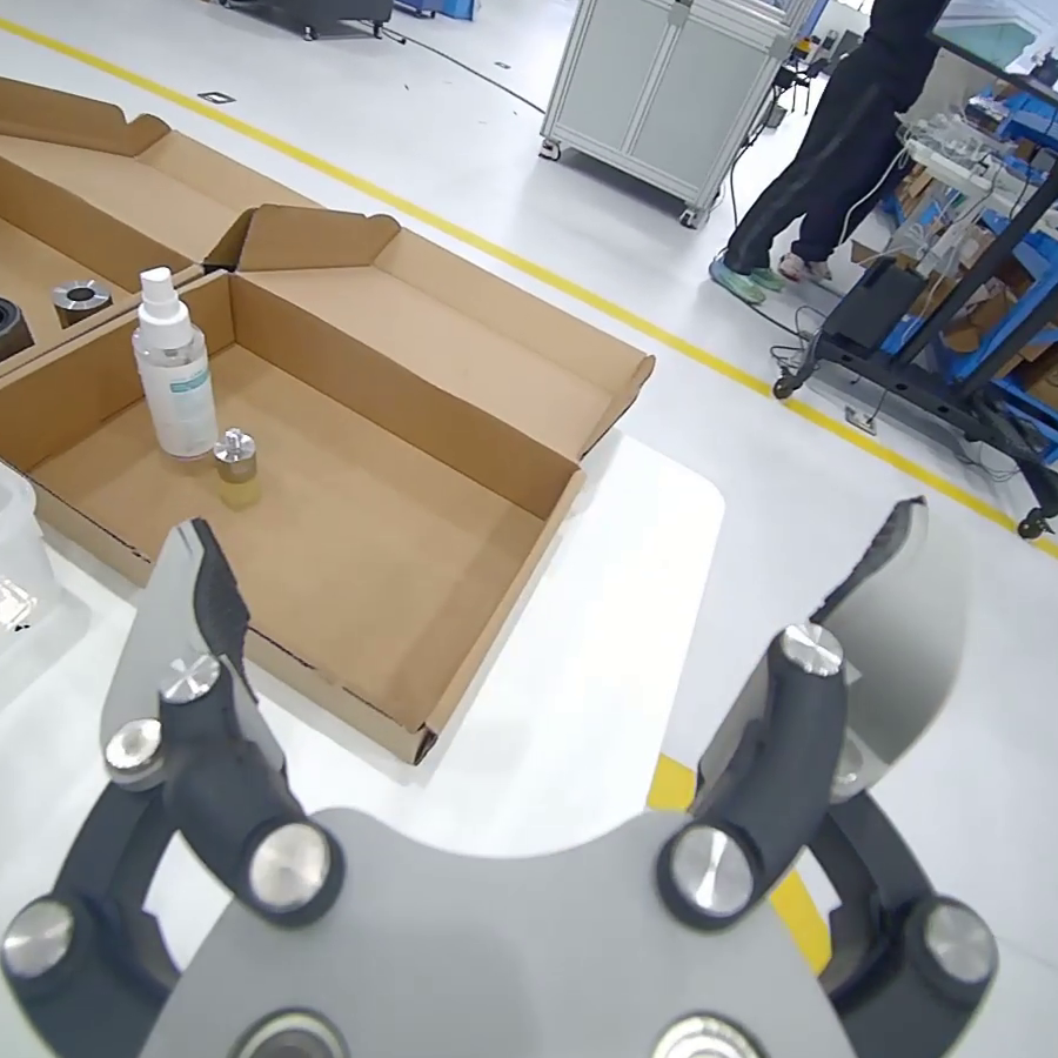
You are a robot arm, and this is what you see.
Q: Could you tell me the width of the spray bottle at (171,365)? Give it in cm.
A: 4.1 centimeters
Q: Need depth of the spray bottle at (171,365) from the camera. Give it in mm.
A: 338 millimeters
